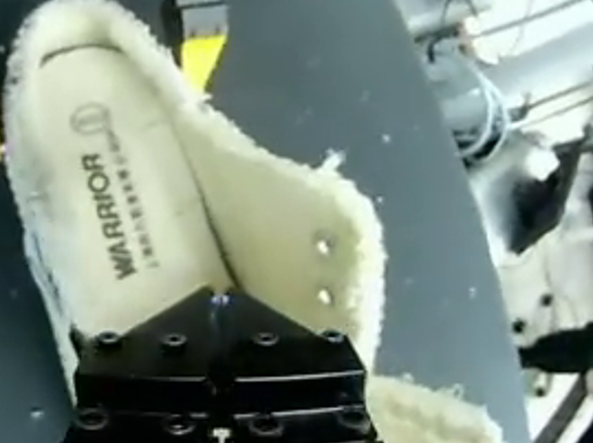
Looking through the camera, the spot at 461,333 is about 0.317 meters away.
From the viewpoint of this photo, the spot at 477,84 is 0.971 meters away.
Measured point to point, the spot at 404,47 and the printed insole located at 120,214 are 0.232 meters apart.
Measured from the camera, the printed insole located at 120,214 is 0.172 meters away.
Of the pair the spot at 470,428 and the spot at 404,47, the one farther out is the spot at 404,47.
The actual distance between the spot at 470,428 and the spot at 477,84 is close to 0.993 meters.
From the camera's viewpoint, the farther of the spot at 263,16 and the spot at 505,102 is the spot at 505,102.
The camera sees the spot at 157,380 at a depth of 0.076 meters.
